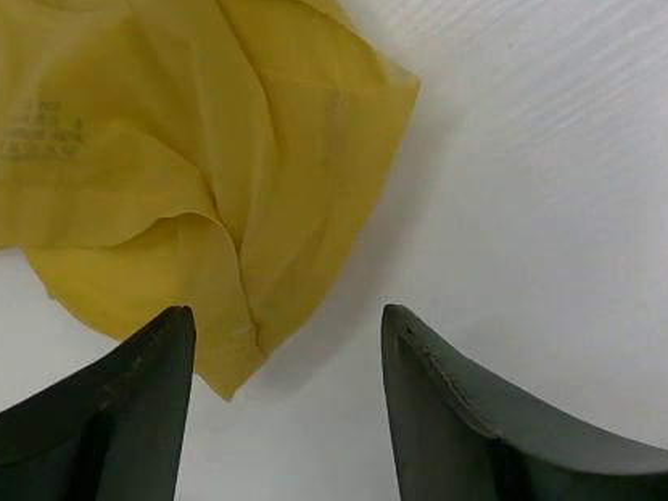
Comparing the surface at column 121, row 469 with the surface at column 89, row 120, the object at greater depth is the surface at column 89, row 120.
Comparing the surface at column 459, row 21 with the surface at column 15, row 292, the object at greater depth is the surface at column 15, row 292.
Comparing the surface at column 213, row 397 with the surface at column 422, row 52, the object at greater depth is the surface at column 213, row 397.
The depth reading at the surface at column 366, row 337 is 8.5 inches.
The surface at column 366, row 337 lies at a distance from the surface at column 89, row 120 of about 4.7 inches.
